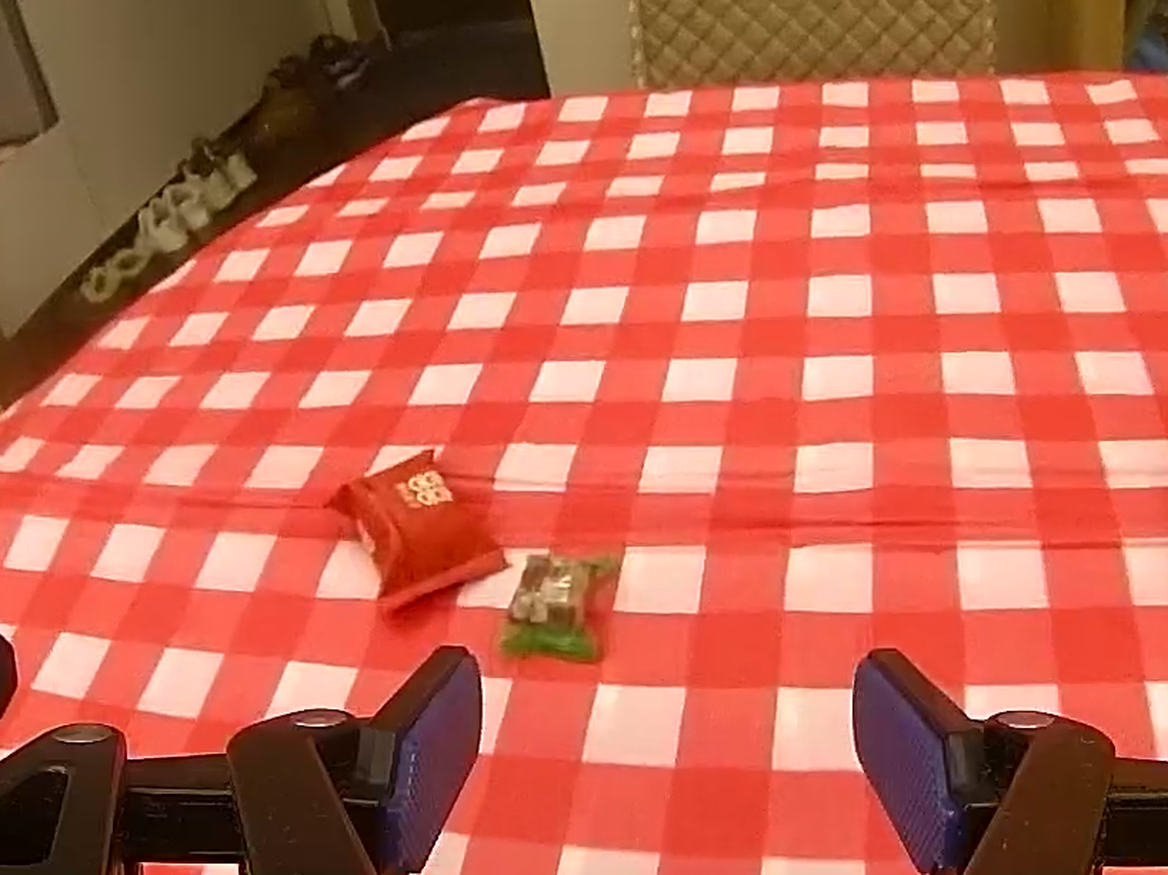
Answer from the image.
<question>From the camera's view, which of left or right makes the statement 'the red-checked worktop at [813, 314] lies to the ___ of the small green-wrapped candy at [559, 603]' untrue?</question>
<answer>left</answer>
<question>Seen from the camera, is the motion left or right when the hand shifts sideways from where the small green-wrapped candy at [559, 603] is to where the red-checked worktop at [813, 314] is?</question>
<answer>right</answer>
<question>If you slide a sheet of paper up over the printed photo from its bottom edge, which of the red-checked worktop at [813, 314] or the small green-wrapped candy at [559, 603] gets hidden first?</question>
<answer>the small green-wrapped candy</answer>
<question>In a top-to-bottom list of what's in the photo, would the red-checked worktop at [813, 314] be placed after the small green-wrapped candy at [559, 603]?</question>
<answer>no</answer>
